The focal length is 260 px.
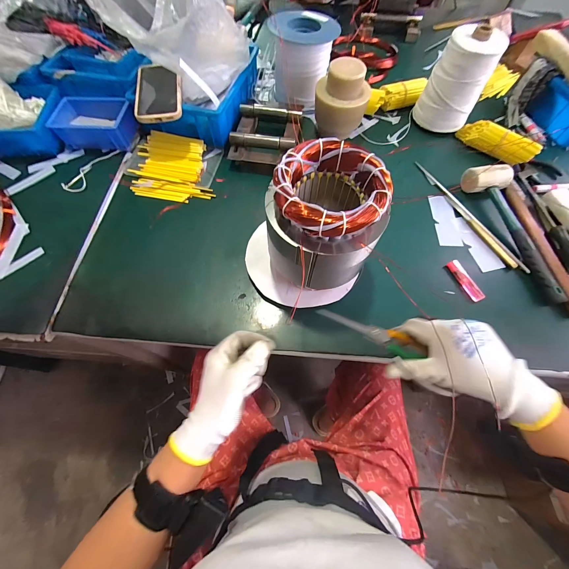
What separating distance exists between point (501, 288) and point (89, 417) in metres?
1.471

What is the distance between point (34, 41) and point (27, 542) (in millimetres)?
1465

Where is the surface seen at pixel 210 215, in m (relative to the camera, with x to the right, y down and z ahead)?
(-0.139, -0.130, 0.496)

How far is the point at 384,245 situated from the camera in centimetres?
53.6

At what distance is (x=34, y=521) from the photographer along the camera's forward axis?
90.3 centimetres

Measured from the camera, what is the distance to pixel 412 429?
3.462 ft

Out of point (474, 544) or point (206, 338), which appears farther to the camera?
point (474, 544)

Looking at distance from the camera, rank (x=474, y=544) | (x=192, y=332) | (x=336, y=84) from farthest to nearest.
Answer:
(x=474, y=544) → (x=336, y=84) → (x=192, y=332)

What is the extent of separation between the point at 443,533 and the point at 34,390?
1693 millimetres

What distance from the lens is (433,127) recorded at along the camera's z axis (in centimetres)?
61.0

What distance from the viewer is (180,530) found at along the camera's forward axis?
0.918ft

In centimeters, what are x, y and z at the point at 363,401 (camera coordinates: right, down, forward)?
(18.1, 26.8, 60.1)

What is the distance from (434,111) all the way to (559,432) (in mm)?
625

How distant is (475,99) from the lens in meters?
0.554

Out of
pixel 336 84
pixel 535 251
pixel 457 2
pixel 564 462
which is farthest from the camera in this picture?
pixel 457 2

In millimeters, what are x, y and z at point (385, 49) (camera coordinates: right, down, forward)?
(294, -684, 763)

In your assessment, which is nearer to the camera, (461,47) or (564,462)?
(564,462)

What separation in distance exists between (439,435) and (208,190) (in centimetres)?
120.5

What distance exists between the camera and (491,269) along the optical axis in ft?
1.545

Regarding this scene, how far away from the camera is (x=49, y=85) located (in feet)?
1.873

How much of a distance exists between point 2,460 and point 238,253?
1409 mm

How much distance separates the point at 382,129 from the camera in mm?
624

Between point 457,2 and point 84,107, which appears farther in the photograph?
point 457,2
